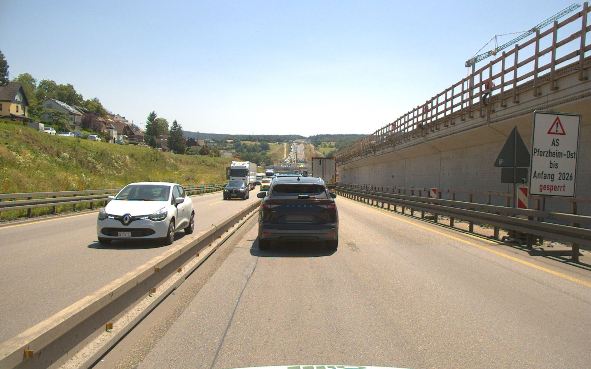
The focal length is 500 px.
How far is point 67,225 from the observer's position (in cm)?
1686

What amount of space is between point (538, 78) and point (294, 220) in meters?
11.5

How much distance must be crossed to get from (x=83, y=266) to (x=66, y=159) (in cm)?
3795

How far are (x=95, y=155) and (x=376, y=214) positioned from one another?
4988 centimetres

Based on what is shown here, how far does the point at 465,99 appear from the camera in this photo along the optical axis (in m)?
24.1

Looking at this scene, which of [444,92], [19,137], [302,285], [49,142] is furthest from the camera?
[49,142]

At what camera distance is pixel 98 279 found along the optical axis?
7.89m

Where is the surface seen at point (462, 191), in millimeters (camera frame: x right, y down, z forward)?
(7536, 454, 23165)

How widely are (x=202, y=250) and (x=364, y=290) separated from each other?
3.84m

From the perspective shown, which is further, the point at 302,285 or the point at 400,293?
the point at 302,285

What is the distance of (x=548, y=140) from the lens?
12.3 m

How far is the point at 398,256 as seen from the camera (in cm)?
1055

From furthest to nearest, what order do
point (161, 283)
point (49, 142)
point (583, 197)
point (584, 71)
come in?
point (49, 142) > point (584, 71) > point (583, 197) > point (161, 283)

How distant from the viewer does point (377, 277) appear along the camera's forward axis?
793 cm

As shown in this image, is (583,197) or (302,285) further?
(583,197)

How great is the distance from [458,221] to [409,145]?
55.6ft

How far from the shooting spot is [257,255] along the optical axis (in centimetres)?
1024

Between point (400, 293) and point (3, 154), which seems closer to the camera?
point (400, 293)

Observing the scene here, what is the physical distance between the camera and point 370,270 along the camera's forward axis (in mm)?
8818

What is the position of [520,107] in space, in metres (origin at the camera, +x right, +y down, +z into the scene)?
(8.23, -2.65, 18.55)

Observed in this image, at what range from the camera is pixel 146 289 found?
576 cm

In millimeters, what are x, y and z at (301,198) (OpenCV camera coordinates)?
(28, 336, 10355)

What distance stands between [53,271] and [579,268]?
9372 millimetres
